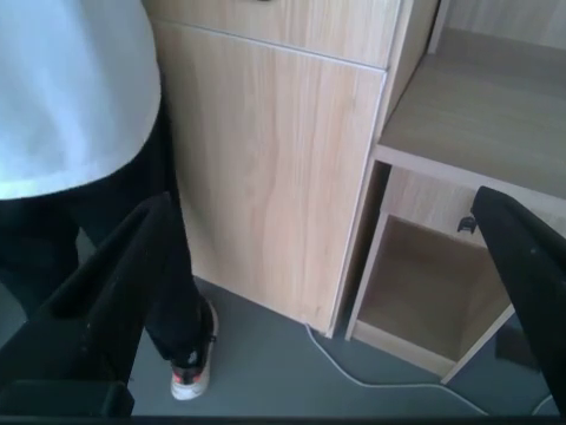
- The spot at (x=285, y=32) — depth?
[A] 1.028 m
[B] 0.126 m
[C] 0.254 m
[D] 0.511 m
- [D]
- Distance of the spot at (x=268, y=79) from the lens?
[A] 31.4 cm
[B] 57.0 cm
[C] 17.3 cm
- [B]
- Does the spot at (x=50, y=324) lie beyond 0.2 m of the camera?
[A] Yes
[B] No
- [B]
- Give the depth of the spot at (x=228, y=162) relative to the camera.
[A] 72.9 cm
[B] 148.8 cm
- [A]
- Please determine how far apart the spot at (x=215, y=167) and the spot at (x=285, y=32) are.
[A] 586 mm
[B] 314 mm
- [B]
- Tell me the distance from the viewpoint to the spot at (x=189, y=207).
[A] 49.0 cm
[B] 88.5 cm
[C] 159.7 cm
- [B]
